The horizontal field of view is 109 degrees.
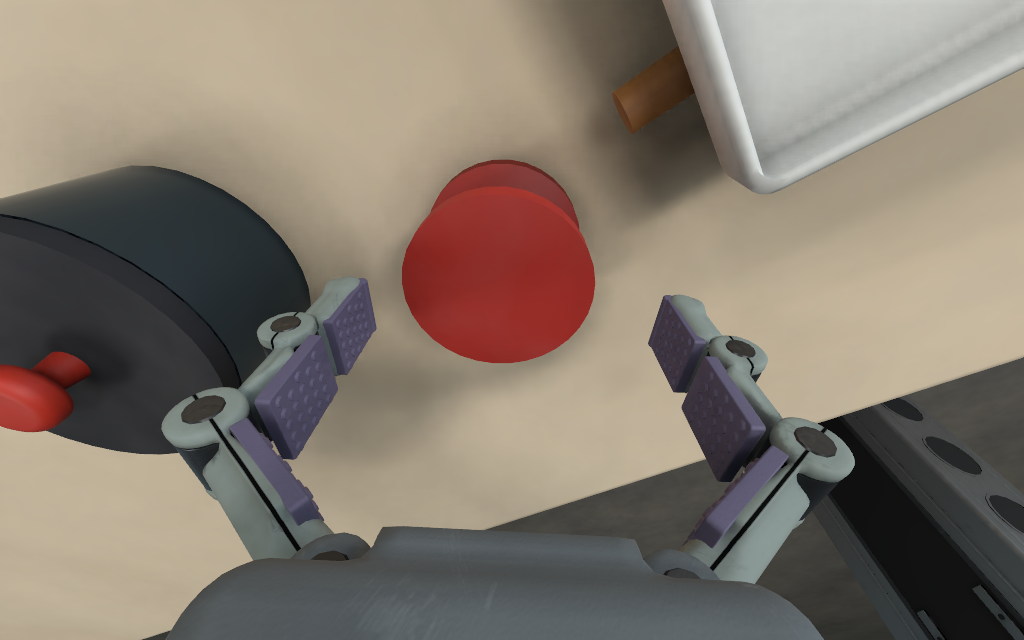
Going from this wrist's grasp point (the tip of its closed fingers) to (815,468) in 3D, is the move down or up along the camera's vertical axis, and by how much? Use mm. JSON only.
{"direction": "down", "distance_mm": 34}

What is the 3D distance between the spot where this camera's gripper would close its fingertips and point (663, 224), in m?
0.085

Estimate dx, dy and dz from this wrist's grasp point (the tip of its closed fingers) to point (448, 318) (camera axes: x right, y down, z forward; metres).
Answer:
(-0.025, 0.003, 0.002)

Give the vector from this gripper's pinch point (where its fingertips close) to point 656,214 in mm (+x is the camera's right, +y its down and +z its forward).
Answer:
(65, -44, 28)

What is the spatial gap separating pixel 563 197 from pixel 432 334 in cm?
7.9

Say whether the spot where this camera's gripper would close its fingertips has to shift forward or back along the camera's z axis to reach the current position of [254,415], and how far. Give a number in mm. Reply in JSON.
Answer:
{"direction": "back", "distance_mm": 52}

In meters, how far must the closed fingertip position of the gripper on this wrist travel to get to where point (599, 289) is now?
0.069

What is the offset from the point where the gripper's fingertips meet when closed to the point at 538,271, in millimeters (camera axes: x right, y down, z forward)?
(8, -13, -10)

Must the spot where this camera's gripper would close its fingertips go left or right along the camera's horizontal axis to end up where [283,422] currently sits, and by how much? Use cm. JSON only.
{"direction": "left", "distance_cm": 5.6}

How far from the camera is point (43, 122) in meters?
0.152

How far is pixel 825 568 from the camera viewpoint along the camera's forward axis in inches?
79.46

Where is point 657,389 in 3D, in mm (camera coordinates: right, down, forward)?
(91, 43, 231)

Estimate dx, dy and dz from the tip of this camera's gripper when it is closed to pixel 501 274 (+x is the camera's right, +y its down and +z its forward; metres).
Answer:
(-0.005, -0.013, -0.009)

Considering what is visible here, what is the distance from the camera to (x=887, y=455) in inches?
20.76

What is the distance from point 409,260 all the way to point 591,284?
0.065 metres

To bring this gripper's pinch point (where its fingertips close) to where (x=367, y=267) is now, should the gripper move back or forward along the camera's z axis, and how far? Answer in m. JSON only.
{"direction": "forward", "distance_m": 0.047}

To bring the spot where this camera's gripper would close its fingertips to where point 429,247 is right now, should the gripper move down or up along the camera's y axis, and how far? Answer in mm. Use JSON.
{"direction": "up", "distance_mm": 21}

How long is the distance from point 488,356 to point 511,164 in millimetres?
79

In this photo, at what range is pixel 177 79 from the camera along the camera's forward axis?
0.142 metres

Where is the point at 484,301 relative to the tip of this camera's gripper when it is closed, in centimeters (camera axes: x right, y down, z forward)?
(-1.1, -0.3, -0.2)
